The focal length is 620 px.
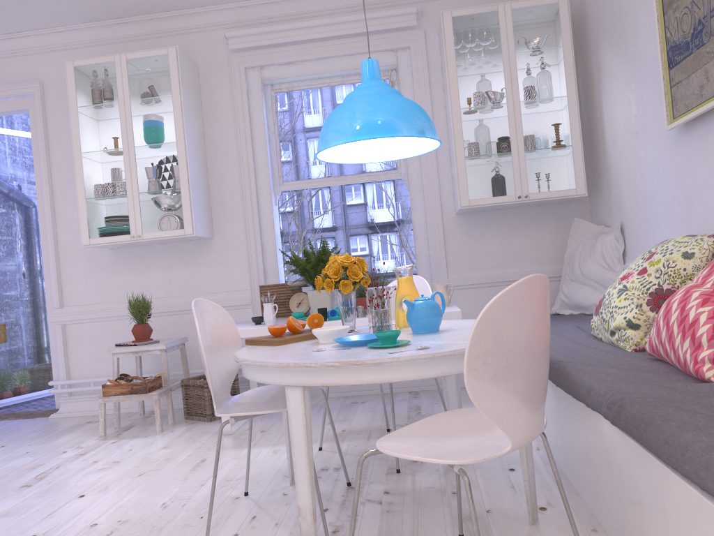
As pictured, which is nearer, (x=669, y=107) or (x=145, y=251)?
(x=669, y=107)

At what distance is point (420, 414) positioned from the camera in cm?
370

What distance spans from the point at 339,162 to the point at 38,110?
3029 mm

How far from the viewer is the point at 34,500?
9.14 ft

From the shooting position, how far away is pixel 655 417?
1457mm

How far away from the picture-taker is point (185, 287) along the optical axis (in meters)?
4.64

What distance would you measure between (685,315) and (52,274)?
14.4 feet

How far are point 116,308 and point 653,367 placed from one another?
3851 millimetres

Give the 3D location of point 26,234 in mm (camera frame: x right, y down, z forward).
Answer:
(-2993, -306, 5594)

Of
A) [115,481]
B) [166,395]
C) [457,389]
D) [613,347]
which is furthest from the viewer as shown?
[166,395]

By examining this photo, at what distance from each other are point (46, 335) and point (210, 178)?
2422mm

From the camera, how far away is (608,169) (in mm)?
3906

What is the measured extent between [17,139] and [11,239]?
91 cm

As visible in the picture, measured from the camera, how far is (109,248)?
469 centimetres

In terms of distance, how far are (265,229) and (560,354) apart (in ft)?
8.81

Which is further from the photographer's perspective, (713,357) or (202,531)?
(202,531)

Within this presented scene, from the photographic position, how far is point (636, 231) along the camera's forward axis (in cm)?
351

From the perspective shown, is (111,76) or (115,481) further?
(111,76)

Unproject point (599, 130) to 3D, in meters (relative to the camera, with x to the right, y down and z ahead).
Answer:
(1.57, -0.89, 4.00)

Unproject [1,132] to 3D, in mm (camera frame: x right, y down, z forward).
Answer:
(-3135, -1197, 5457)

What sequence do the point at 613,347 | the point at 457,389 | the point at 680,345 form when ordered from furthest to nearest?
the point at 457,389 > the point at 613,347 > the point at 680,345

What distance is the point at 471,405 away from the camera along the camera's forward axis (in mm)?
3809

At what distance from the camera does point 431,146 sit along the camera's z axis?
285cm
